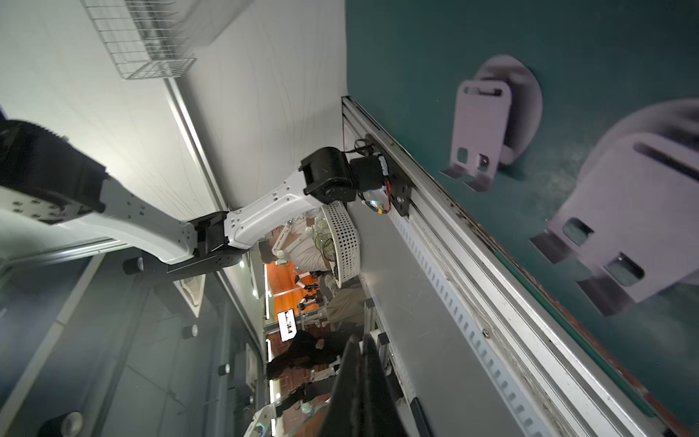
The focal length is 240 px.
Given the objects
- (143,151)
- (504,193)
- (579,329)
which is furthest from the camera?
(143,151)

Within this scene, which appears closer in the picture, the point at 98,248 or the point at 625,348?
the point at 625,348

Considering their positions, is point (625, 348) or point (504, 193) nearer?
point (625, 348)

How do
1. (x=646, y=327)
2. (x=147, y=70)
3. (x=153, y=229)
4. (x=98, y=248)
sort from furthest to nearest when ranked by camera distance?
1. (x=98, y=248)
2. (x=147, y=70)
3. (x=153, y=229)
4. (x=646, y=327)

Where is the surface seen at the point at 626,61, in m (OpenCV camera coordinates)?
(0.148, -0.078, 0.135)

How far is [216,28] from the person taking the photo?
0.501 meters

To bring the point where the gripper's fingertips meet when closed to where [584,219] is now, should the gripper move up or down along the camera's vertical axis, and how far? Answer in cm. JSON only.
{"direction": "up", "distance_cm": 4.7}

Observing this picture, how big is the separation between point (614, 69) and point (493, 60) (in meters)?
0.091

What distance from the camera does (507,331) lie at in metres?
0.255

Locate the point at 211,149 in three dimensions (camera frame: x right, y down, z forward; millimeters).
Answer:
(-379, -154, 636)

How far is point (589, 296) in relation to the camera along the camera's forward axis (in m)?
0.148

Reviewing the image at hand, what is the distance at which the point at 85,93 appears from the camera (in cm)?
49.1

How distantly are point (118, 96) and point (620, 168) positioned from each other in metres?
0.768

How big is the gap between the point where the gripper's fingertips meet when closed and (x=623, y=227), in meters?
0.152

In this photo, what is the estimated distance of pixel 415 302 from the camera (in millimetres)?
462

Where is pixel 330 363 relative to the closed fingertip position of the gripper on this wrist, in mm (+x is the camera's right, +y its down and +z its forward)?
(-247, 1183, 2056)

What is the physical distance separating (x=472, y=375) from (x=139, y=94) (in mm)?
775

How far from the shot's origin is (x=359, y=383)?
0.218 feet

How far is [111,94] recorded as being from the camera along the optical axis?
504 mm

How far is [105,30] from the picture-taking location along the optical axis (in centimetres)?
44.1

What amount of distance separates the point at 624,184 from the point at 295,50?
0.619m

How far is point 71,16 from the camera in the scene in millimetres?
426

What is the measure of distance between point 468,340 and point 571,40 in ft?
1.008

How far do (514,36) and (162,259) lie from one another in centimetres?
55.9

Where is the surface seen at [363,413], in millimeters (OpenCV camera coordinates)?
(1, 45, 59)

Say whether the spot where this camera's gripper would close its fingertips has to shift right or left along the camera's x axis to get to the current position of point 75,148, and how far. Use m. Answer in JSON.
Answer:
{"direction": "left", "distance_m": 0.334}

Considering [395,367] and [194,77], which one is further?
[395,367]
